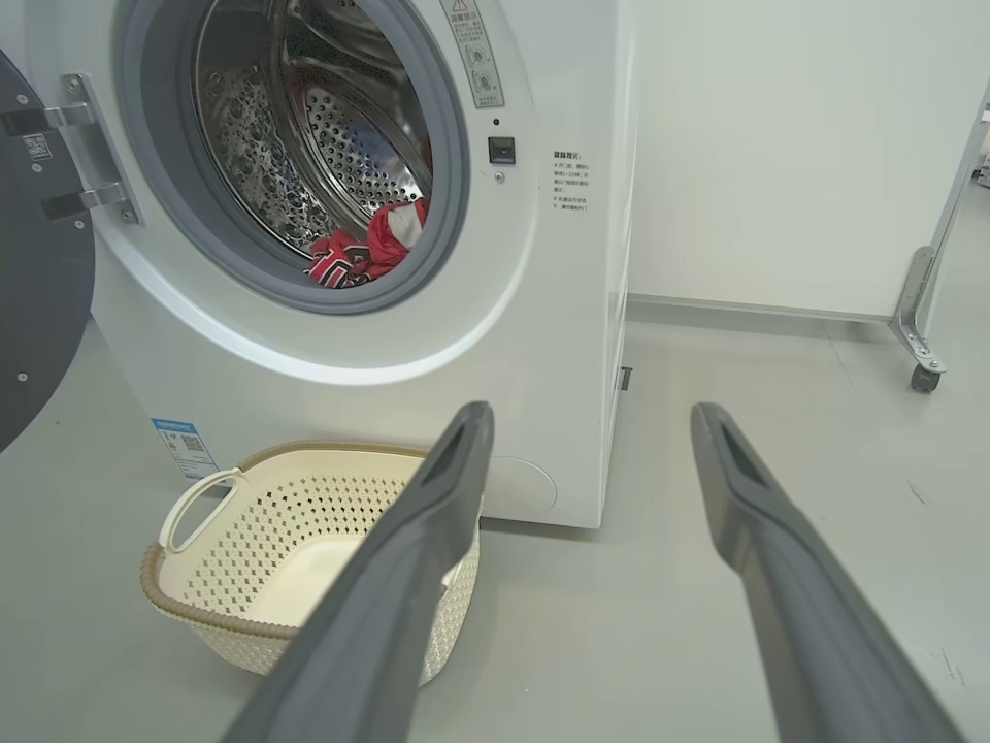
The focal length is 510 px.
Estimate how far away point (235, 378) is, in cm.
54.2
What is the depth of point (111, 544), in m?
0.603
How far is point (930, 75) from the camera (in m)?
0.763
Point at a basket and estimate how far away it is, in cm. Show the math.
Position in the image: (239, 581)
Endpoints: (192, 629), (329, 442)
Size in the image = √((329 − 192)² + (629 − 442)²) = 232 px
Actual size ≈ 21.8 cm
Distance from the camera = focal length × actual size / size in the image = 510 × 21.8 / 232 = 47.9 cm
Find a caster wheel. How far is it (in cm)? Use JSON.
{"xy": [923, 378], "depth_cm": 90.2}
